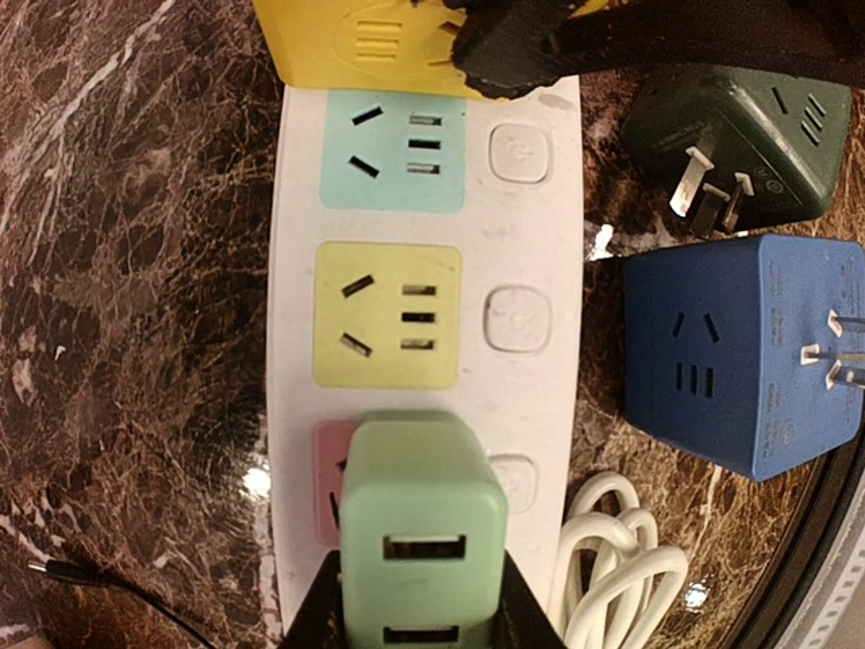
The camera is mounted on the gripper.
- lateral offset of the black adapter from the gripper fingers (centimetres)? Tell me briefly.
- Should be 8.5 centimetres right.
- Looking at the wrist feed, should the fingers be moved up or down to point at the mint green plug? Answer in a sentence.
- Nudge it up.
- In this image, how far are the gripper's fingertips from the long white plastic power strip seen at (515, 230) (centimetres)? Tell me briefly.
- Approximately 8.1 centimetres.
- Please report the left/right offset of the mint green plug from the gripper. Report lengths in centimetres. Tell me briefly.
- Roughly 0.2 centimetres left for the mint green plug.
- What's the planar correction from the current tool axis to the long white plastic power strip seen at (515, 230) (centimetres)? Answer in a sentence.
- Move 2.0 centimetres right and 6.4 centimetres up.
